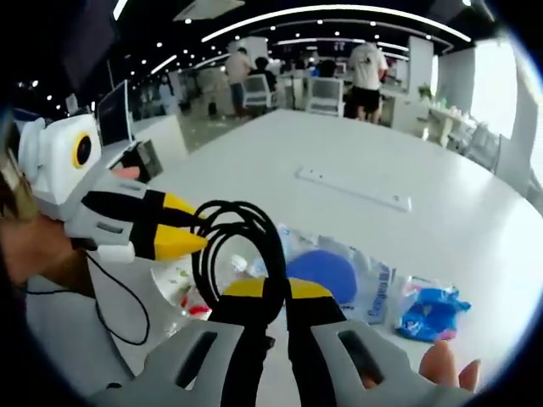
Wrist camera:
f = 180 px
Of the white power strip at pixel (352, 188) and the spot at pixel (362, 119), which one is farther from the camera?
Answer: spot at pixel (362, 119)
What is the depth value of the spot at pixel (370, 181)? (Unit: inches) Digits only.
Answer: 16.3
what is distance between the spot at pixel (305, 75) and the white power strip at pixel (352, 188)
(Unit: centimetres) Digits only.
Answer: 331.1
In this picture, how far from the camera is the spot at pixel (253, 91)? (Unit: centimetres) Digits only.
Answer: 242.4
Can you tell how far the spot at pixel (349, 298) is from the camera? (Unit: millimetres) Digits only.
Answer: 207
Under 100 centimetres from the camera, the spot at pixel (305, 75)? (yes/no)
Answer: No.
